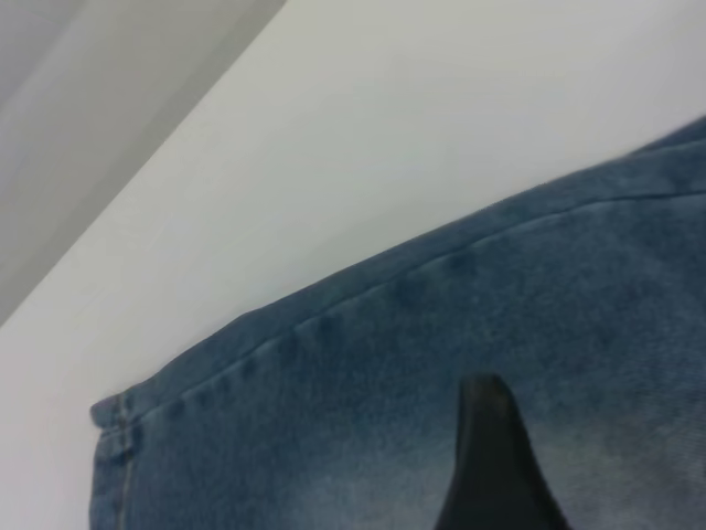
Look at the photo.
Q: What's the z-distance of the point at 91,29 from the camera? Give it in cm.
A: 34.9 centimeters.
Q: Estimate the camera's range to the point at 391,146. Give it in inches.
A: 11.2 inches.
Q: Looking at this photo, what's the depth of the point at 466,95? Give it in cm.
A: 27.9 centimeters.
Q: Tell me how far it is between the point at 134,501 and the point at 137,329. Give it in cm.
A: 7.2 centimeters.
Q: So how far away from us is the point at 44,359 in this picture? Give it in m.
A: 0.310 meters.
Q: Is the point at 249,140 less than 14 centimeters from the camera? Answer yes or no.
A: No.
